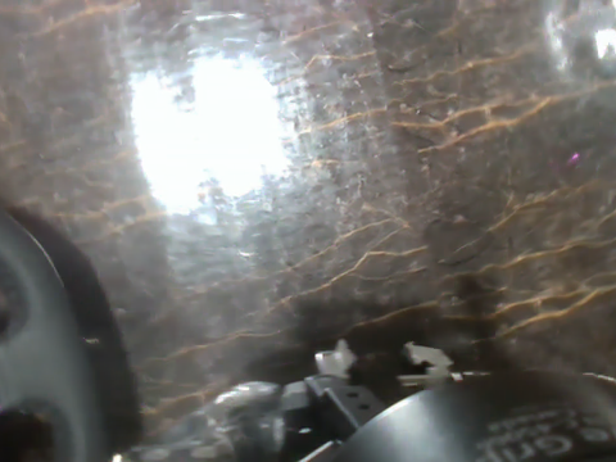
> Estimate, in the real 3D scene, the distance from the spot at (44, 34) to the spot at (385, 153). Use a full sentence.
A straight line from the spot at (44, 34) to the spot at (385, 153) would be 26 cm long.
> How far does the spot at (125, 411) lie from the point of view of this shot? Use a full sentence.
The scene depth at the spot at (125, 411) is 42 cm.
> So how far away from us is the spot at (297, 193) in this picture? Use a full sentence.
The range from the camera to the spot at (297, 193) is 43 cm.
> How far apart, point to point, are the spot at (506, 71) and the spot at (325, 118)? Use a full sentence.
The segment joining the spot at (506, 71) and the spot at (325, 118) has a length of 14 cm.
> what is distance of the spot at (506, 71) to the camera
Use a full sentence.
In this image, the depth of the spot at (506, 71) is roughly 44 cm.
> How far away does the spot at (407, 247) sit from the point where this was shot? Use a full sentence.
The spot at (407, 247) lies at roughly 43 cm from the camera.
> What depth does the camera see the spot at (44, 34) at? Use a full sentence.
From where the picture was taken, the spot at (44, 34) is about 40 cm away.
> From the camera, how far is the spot at (325, 118)? Use a full sentence.
The depth of the spot at (325, 118) is 43 cm.
